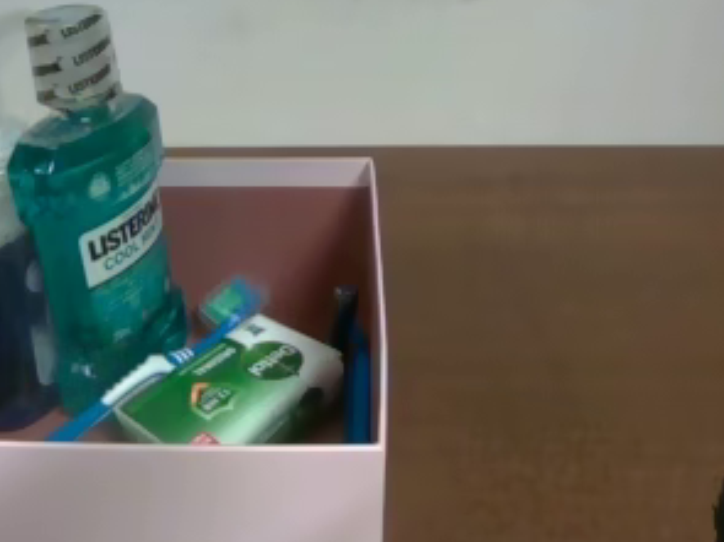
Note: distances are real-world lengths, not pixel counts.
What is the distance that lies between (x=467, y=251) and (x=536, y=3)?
0.674 ft

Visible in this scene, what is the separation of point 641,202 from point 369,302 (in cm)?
29.5

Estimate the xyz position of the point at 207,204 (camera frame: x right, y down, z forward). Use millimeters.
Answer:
(-77, -33, 386)

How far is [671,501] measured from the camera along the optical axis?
328 millimetres

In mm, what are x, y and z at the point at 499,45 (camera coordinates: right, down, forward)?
(99, -166, 586)

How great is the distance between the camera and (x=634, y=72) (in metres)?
0.599

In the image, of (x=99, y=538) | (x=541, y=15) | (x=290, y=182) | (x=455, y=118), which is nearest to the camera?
(x=99, y=538)

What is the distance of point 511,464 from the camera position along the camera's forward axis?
342mm

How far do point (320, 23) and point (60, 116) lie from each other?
316 millimetres

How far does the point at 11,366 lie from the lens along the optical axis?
1.084 feet

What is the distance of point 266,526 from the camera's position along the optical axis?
23.1cm

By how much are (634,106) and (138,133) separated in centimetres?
42.7

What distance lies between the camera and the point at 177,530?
232 mm

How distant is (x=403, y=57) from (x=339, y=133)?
7.7cm

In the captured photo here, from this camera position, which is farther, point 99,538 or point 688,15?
point 688,15

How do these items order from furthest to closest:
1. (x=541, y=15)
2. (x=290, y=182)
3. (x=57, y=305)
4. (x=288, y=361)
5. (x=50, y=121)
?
1. (x=541, y=15)
2. (x=290, y=182)
3. (x=288, y=361)
4. (x=57, y=305)
5. (x=50, y=121)

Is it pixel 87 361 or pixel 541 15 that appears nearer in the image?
pixel 87 361

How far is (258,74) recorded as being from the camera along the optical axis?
1.948ft

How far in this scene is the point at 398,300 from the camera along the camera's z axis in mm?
444

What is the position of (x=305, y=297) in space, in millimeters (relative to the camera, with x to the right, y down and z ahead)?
(-30, 14, 415)

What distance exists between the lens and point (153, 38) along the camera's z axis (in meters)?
0.577

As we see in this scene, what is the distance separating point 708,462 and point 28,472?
0.270 meters

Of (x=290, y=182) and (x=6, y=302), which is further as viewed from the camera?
(x=290, y=182)
